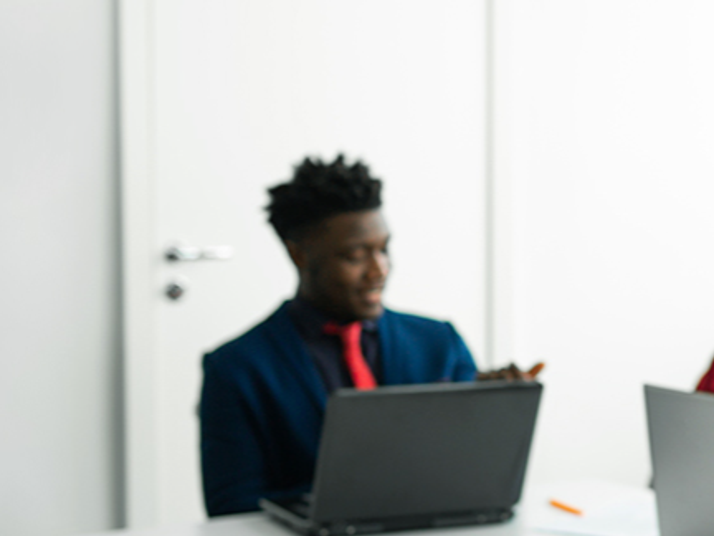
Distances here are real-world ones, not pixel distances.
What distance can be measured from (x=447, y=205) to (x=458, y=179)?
0.07 m

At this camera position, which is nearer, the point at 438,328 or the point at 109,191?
the point at 438,328

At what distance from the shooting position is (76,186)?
10.4 ft

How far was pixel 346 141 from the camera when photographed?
11.3 feet

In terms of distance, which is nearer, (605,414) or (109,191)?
(109,191)

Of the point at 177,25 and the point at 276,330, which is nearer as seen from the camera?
the point at 276,330

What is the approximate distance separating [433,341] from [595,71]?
4.80ft

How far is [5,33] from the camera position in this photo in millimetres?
3052

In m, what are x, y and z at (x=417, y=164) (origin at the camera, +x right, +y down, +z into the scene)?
(0.15, -0.25, 3.54)

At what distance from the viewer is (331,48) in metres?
3.42

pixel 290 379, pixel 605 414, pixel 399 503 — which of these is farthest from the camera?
pixel 605 414

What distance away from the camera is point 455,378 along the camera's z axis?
260 cm

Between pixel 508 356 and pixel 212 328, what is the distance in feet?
2.63

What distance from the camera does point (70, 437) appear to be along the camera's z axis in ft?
10.5

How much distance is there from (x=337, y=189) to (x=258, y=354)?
0.31 m

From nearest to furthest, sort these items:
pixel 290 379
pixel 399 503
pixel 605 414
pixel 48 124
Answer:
pixel 399 503 < pixel 290 379 < pixel 48 124 < pixel 605 414

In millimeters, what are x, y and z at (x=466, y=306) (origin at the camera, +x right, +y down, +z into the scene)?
(271, 95, 3636)

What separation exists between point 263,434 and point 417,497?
0.44 metres

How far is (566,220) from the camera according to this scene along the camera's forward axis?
3.80 meters

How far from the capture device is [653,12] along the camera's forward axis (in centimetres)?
390

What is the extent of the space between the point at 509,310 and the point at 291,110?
0.77 m

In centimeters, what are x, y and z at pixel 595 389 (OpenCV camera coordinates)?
(63, 32, 385)

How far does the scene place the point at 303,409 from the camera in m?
2.41
